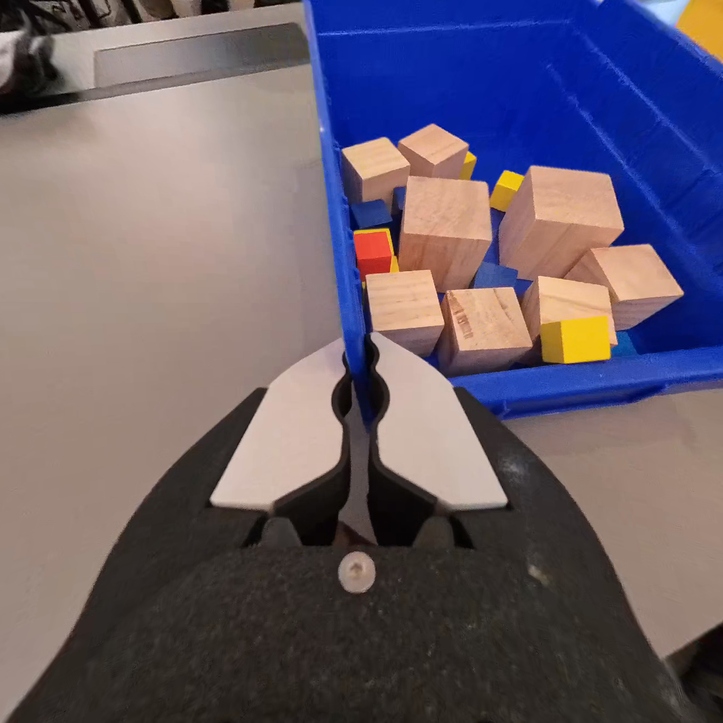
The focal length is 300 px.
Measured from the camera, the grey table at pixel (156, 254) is 23.4 centimeters away.
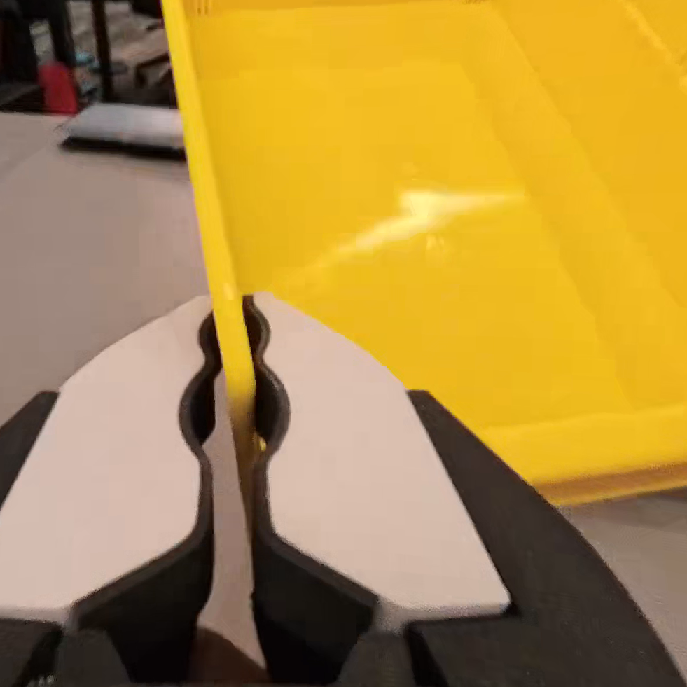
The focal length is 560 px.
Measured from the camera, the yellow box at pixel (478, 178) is 28.2 centimeters away.
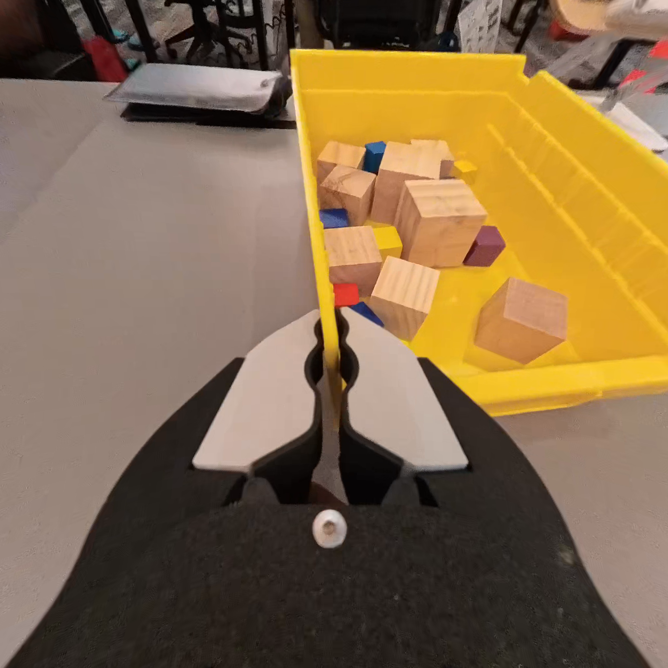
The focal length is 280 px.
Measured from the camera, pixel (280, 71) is 217.1 centimeters away.
